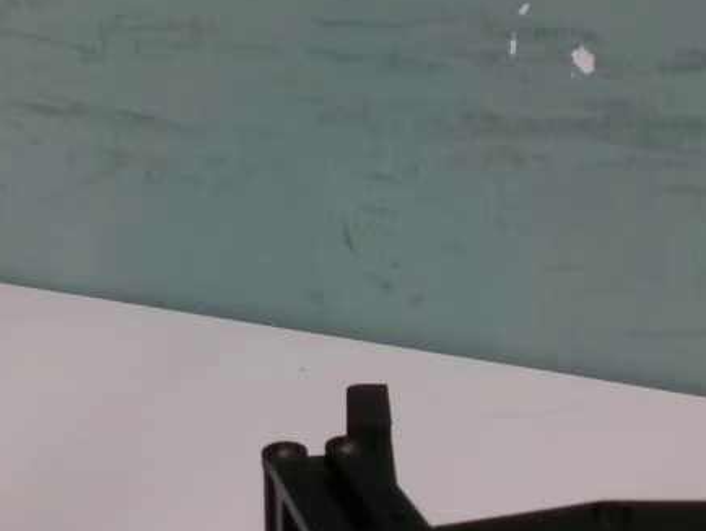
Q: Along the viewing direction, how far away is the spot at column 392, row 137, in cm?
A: Estimated at 40.2 cm.
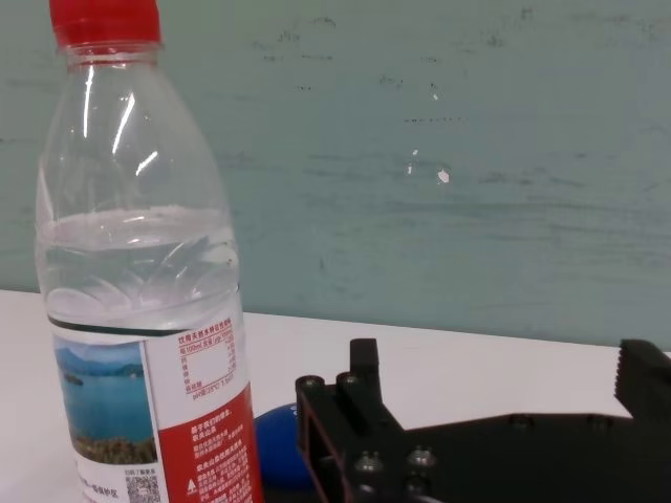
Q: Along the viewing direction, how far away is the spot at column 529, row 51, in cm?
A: Estimated at 43.0 cm.
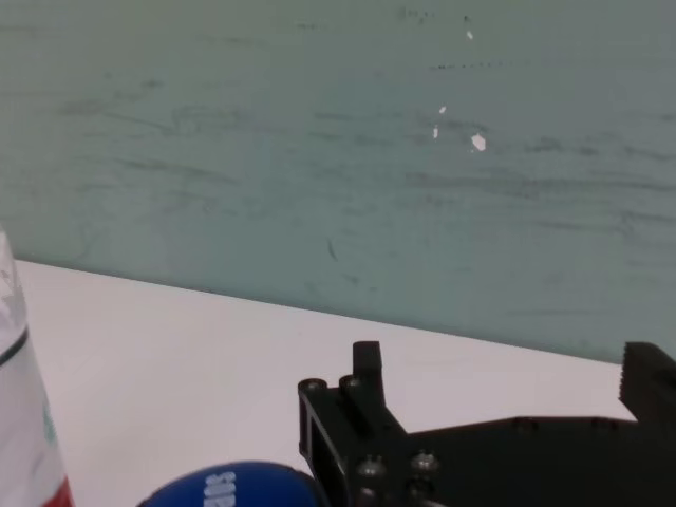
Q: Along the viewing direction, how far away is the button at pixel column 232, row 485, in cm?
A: Estimated at 22.3 cm.
